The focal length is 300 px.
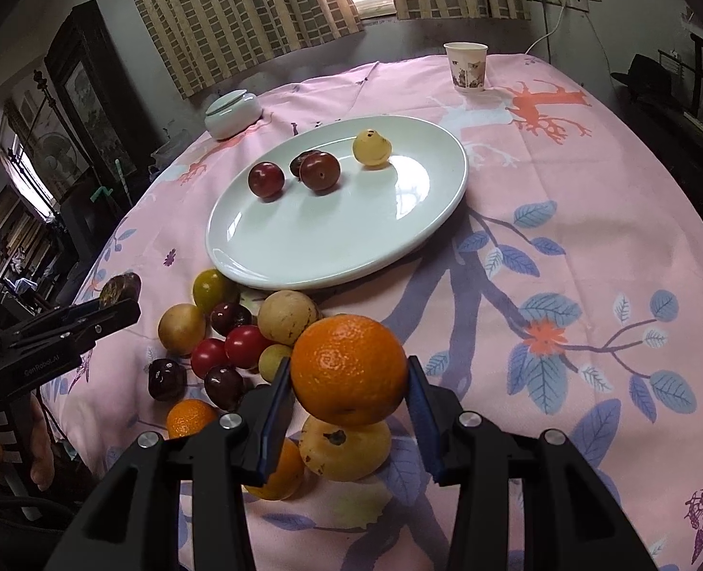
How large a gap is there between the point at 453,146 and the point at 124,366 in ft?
1.291

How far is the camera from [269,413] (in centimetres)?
8.0

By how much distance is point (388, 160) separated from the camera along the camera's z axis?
0.290 meters

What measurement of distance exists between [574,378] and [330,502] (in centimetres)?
14.9

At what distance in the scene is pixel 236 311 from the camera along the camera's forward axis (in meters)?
0.200

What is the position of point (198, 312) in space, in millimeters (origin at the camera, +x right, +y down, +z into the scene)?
(-128, 22, 223)

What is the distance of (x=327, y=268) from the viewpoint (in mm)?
222

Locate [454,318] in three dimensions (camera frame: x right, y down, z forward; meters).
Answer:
(0.063, 0.020, 0.173)

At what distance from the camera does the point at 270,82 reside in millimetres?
1064

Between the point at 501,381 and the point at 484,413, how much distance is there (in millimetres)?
20

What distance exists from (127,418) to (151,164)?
1.729 metres

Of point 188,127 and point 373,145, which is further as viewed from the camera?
point 188,127

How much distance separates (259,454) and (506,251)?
0.645 feet

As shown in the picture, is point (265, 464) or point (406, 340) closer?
point (265, 464)

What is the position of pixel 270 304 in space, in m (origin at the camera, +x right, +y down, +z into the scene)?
(-0.050, 0.011, 0.176)

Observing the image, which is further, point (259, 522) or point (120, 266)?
point (120, 266)

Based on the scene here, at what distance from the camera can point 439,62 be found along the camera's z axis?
19.53 inches

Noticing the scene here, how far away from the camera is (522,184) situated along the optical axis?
220 mm

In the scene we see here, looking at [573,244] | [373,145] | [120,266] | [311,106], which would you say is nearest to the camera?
[573,244]

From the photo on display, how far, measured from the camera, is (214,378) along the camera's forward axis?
16.5 centimetres

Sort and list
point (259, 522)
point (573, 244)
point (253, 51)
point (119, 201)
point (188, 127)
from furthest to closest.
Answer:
point (119, 201)
point (188, 127)
point (253, 51)
point (573, 244)
point (259, 522)

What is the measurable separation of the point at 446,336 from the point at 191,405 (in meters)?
0.161

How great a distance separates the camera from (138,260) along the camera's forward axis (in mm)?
355
